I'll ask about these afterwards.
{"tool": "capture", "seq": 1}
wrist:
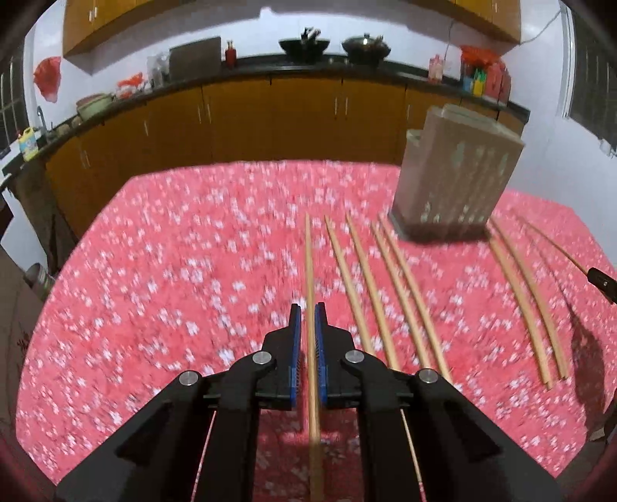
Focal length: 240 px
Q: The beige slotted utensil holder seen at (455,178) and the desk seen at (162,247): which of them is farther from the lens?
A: The desk is further.
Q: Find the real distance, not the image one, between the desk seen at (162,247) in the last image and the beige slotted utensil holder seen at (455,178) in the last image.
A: Just about 31.8cm.
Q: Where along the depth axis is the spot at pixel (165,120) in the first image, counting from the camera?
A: I'd say 106.1cm.
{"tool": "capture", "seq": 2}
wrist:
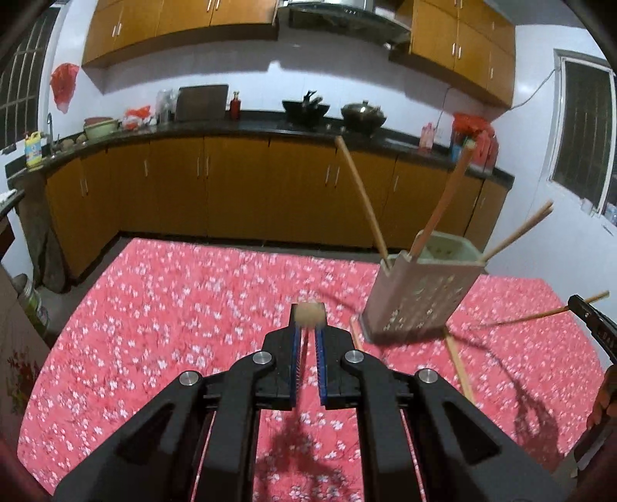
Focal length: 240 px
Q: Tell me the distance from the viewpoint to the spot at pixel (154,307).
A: The depth is 28.6cm.
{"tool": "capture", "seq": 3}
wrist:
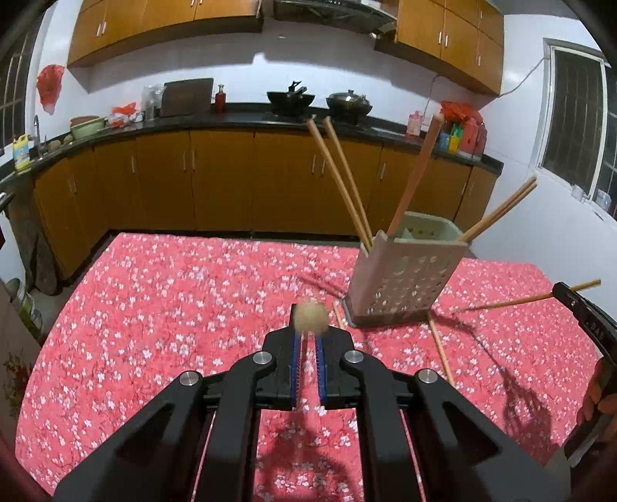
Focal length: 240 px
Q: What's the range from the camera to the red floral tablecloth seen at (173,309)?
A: Depth: 28.2cm.
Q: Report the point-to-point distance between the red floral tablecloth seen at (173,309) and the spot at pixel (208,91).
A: I'd say 177.6cm.
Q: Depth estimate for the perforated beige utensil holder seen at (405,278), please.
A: The camera is 26.3cm from the perforated beige utensil holder seen at (405,278).
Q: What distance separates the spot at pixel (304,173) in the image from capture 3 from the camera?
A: Approximately 136.1cm.
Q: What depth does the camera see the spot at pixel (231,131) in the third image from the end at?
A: Looks like 119.7cm.
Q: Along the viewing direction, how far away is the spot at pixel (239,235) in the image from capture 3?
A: I'd estimate 157.1cm.
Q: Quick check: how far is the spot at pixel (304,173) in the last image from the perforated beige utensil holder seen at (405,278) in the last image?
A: It's about 121.0cm.
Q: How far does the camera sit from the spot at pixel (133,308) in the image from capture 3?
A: Depth: 26.4cm.
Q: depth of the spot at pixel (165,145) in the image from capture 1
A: 117.7cm or so.
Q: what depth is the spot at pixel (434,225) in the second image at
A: About 18.3cm from the camera.
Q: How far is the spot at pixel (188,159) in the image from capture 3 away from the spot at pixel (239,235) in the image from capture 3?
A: Looks like 61.1cm.
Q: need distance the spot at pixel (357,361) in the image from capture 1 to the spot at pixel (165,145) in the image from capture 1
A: Best guess: 158.2cm.
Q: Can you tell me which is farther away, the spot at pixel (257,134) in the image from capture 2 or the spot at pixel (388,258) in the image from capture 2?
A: The spot at pixel (257,134) in the image from capture 2, it's more distant.
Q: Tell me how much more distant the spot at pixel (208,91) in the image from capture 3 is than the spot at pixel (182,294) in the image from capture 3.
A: Something like 107.9cm.
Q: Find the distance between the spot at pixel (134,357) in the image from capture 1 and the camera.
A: About 14.5cm from the camera.
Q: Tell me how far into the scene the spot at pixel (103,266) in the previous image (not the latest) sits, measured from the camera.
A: It's roughly 115.8cm from the lens.
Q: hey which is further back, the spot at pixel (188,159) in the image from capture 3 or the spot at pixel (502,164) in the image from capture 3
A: I think the spot at pixel (502,164) in the image from capture 3.
